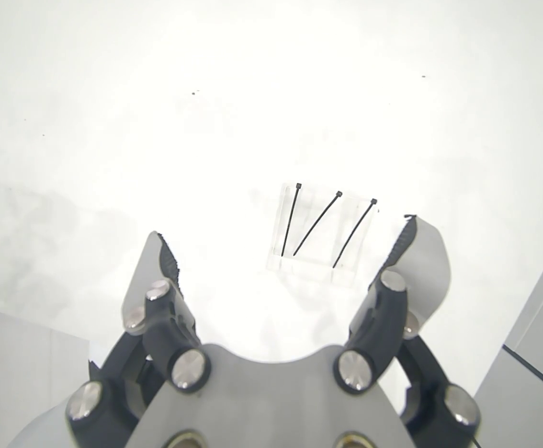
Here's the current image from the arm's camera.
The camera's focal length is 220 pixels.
the spot at pixel <168, 233> camera distance (mm) = 288
the spot at pixel <494, 432> distance from lens (mm) = 658
camera range to the spot at pixel <340, 273> (mm) = 257
real distance the spot at pixel <340, 273> to the spot at pixel <88, 54> (mm) = 377
camera depth of the spot at pixel <88, 54> (mm) = 248
distance from camera to the spot at pixel <266, 143> (mm) = 240
farther from viewpoint the spot at pixel <207, 60> vs the spot at pixel <115, 269> = spot at pixel <115, 269>
real distance the spot at pixel <115, 269> to the spot at pixel <494, 432> (mm) = 1198
